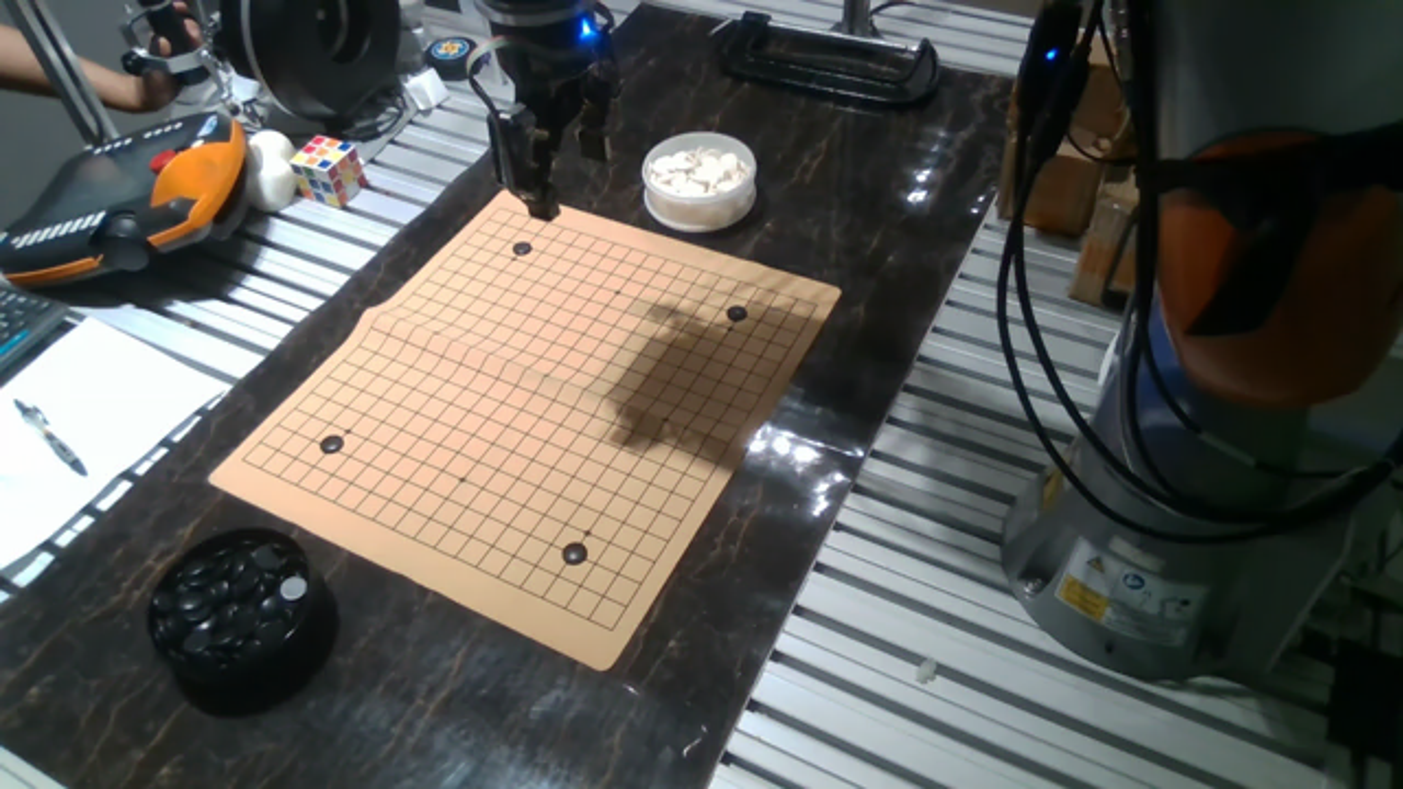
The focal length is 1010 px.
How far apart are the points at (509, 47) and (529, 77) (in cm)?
2.5
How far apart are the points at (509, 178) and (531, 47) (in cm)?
9.9
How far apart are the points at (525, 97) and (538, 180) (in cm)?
6.2
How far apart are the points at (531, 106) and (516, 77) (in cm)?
2.2
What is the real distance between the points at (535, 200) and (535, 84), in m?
0.094
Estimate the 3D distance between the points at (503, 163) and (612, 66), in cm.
13.4
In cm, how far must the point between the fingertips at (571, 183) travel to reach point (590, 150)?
4.2
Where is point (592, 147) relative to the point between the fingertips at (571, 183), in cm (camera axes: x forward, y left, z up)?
1.9, -1.6, 3.4
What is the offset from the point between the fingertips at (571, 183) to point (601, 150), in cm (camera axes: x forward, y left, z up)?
1.6, -2.4, 3.1
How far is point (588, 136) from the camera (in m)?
0.851
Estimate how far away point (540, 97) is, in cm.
74.0
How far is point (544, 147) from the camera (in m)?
0.763
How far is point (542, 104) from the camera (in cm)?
74.6
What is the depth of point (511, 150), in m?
0.737
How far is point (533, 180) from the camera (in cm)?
77.3
